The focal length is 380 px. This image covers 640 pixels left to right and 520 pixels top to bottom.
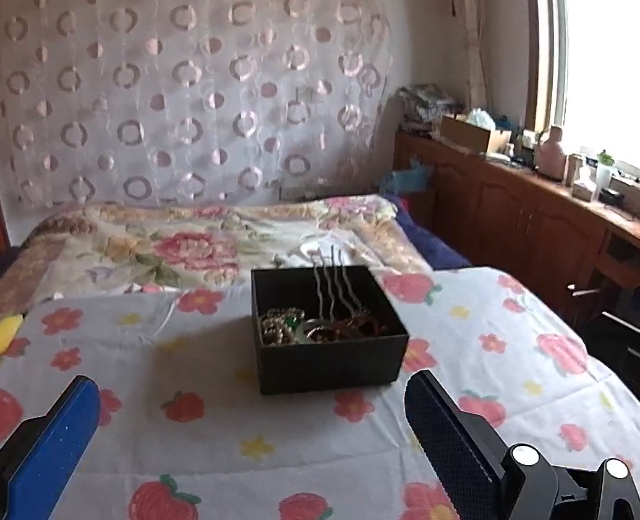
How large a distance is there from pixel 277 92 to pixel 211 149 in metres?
0.494

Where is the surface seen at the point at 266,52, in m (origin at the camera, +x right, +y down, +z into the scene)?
(-0.252, -1.131, 1.845)

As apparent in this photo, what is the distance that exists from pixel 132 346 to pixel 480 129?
1.825m

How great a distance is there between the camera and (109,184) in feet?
6.081

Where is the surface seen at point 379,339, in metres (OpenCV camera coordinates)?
(0.050, 0.064, 0.305)

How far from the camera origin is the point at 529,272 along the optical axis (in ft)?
4.794

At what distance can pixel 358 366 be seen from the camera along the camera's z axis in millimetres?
314

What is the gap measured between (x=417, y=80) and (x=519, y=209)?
3.913ft

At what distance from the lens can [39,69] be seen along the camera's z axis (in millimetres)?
1420

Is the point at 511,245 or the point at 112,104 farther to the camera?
the point at 112,104

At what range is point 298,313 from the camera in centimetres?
38.7

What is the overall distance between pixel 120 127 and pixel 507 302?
1.979 meters

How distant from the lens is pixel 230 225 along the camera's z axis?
4.330 ft

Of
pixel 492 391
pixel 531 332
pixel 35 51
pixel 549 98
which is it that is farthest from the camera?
pixel 549 98

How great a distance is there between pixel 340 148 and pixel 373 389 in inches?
80.19

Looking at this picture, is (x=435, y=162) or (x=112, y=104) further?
(x=435, y=162)

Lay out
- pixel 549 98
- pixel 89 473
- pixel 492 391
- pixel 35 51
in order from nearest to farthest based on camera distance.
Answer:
pixel 89 473, pixel 492 391, pixel 35 51, pixel 549 98

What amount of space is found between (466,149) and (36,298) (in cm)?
191.1

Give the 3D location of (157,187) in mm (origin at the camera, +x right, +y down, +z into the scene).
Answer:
(-899, -414, 1967)

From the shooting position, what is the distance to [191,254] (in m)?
1.097

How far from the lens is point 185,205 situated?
207.2cm

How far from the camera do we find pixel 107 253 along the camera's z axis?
1.027 metres

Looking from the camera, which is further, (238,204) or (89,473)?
(238,204)
